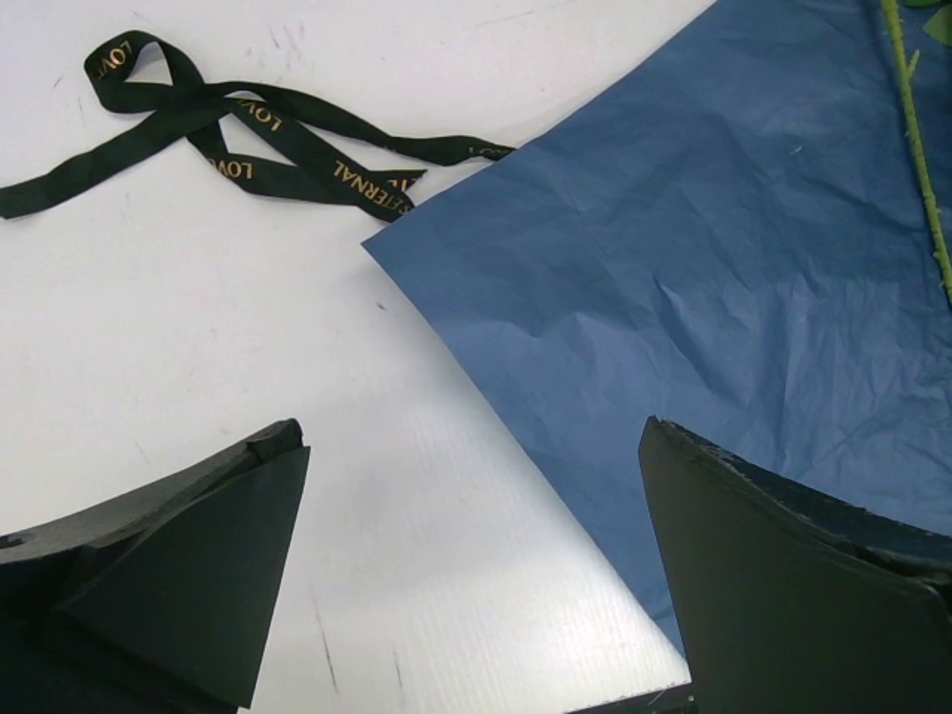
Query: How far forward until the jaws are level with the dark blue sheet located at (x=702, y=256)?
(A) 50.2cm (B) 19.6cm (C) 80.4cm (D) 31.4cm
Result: (B) 19.6cm
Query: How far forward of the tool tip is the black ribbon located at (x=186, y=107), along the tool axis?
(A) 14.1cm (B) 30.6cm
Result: (B) 30.6cm
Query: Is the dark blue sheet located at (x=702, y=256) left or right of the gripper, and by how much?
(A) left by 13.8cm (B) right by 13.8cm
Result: (B) right by 13.8cm
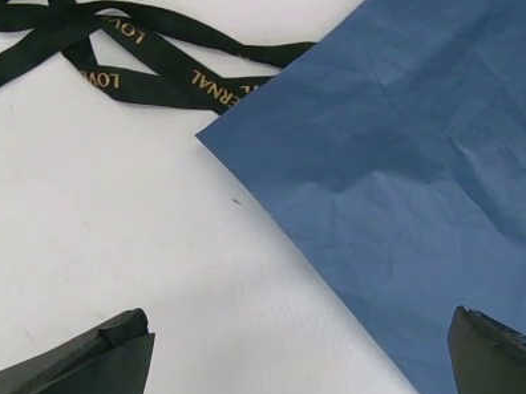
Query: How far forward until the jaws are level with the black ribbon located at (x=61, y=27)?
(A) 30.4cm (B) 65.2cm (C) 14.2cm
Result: (A) 30.4cm
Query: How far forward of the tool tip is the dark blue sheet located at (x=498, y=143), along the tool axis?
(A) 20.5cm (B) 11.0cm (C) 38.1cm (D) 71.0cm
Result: (A) 20.5cm
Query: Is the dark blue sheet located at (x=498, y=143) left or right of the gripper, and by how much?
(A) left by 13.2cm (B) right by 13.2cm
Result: (B) right by 13.2cm
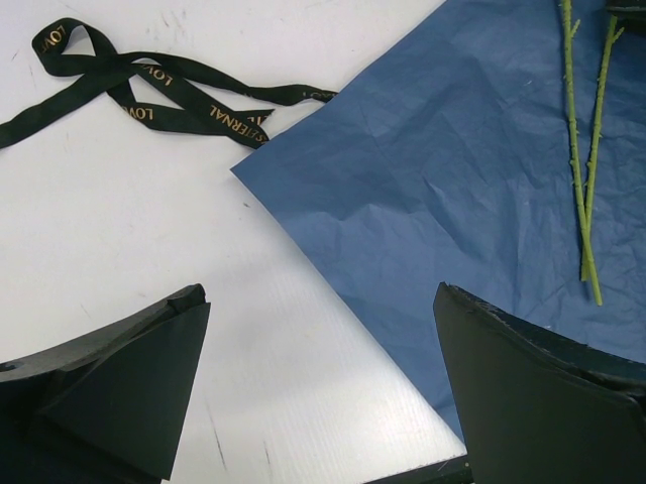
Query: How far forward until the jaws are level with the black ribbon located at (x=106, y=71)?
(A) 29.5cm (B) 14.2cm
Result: (A) 29.5cm
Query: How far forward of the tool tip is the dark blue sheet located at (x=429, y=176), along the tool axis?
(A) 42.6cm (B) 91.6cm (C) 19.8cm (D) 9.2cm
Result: (C) 19.8cm
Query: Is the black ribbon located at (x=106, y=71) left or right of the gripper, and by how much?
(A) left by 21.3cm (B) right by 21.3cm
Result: (A) left by 21.3cm
